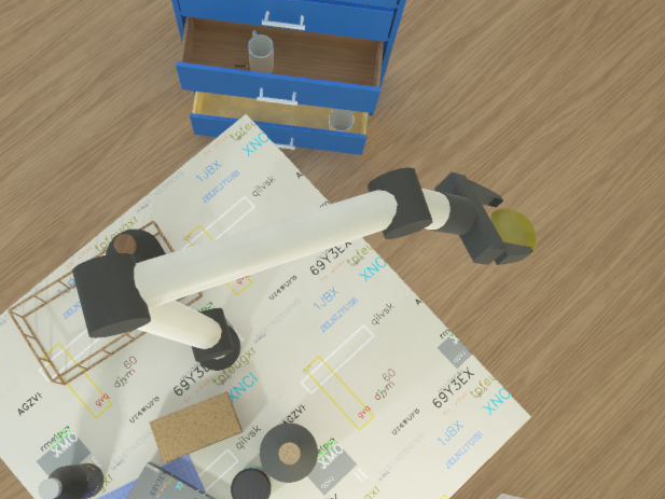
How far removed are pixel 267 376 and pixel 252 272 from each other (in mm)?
579

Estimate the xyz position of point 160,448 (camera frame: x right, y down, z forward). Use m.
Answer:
(-0.293, 0.339, 1.291)

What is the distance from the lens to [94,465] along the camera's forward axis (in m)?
1.33

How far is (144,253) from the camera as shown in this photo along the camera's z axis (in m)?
1.16

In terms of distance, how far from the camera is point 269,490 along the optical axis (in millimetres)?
1233

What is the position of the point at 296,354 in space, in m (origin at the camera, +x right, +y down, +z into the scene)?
(-0.066, 0.192, 1.409)

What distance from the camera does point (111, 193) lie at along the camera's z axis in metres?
2.39

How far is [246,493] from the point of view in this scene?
1.23 m

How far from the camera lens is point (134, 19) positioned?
8.309ft

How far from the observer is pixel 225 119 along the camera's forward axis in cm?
230.5

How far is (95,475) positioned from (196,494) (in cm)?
17.3

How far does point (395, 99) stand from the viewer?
8.295 feet

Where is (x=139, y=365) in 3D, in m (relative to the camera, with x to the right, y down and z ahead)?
(-0.350, 0.211, 1.384)

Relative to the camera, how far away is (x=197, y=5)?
195.4 cm
